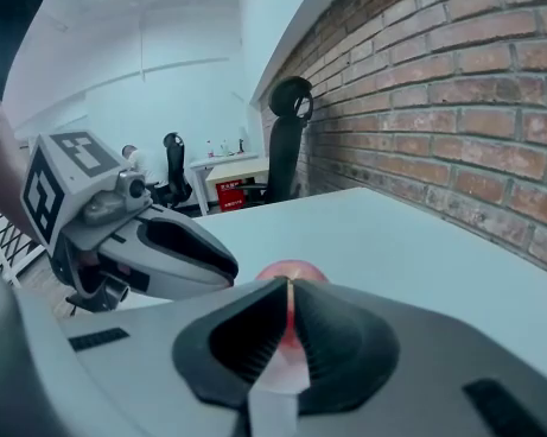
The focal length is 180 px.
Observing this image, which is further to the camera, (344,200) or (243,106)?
(243,106)

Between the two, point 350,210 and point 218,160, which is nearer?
point 350,210

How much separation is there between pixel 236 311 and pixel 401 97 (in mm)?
522

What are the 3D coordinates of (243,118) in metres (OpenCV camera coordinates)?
(-0.407, -1.272, 2.078)

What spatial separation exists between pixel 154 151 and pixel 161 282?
2400 millimetres

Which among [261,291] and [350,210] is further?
[350,210]

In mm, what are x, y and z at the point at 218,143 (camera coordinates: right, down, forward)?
(-709, -934, 2116)

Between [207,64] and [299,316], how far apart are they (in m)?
2.670

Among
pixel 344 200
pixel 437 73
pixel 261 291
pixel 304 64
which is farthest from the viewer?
pixel 304 64

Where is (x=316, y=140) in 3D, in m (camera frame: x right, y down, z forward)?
(0.209, -0.386, 0.817)

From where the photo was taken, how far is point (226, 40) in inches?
64.15

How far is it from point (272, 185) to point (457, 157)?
0.570m

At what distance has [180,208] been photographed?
2.249 meters

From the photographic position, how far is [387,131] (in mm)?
393

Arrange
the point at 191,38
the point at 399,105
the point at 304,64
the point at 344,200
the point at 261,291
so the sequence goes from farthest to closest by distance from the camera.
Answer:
1. the point at 191,38
2. the point at 304,64
3. the point at 344,200
4. the point at 399,105
5. the point at 261,291

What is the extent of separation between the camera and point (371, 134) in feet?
1.492

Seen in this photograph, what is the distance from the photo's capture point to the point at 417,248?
259 mm

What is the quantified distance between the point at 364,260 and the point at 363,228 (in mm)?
101

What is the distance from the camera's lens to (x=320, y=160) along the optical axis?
0.822 meters

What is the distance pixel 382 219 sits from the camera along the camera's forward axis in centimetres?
36.8

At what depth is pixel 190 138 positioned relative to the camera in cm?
200.6

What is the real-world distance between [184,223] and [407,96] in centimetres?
51.3

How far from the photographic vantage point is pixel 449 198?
276 mm
